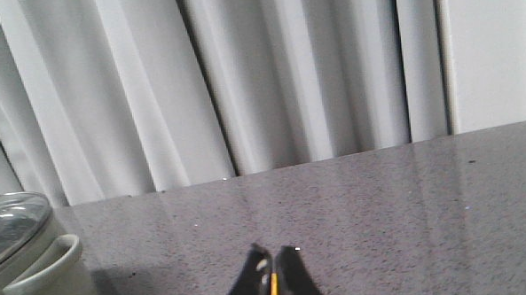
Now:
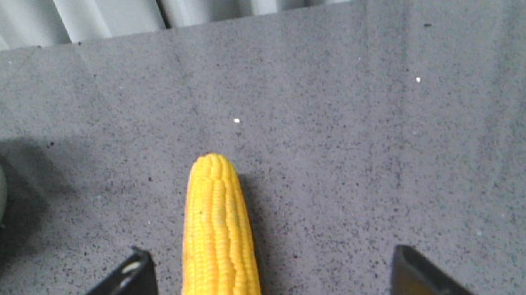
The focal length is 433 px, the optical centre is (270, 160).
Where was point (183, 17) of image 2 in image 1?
[250, 166]
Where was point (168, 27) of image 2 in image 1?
[238, 174]
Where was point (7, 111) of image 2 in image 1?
[99, 248]
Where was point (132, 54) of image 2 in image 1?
[206, 197]
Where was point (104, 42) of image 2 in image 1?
[183, 190]
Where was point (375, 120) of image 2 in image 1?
[428, 244]
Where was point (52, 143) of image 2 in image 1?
[134, 273]
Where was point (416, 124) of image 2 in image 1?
[469, 247]
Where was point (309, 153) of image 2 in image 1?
[365, 276]
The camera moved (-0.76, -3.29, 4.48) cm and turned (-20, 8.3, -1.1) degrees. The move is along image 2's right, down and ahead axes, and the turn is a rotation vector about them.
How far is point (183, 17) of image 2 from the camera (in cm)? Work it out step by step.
Match in image 1: (250, 166)
Lens distortion: small
With the camera's turn undone = (250, 166) rotated by (20, -8.3, 1.1) degrees = (184, 6)
Disparity in y = 6 - 17 = -11 px
Pixels from centre = 6 - 160 = -154 px
Depth = (focal length * move down - pixels from centre * move ahead) / disparity = (433 * (-3.29) - (-154) * 4.48) / (-11) = (-1424.57 - (-689.92)) / (-11) = -734.65 / (-11) = 66.8 cm
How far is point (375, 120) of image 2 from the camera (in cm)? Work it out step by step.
Match in image 1: (428, 244)
Lens distortion: small
With the camera's turn undone = (428, 244) rotated by (20, -8.3, 1.1) degrees = (359, 93)
Disparity in y = 93 - 120 = -27 px
Pixels from centre = 93 - 160 = -67 px
Depth = (focal length * move down - pixels from centre * move ahead) / disparity = (433 * (-3.29) - (-67) * 4.48) / (-27) = (-1424.57 - (-300.16)) / (-27) = -1124.41 / (-27) = 41.6 cm
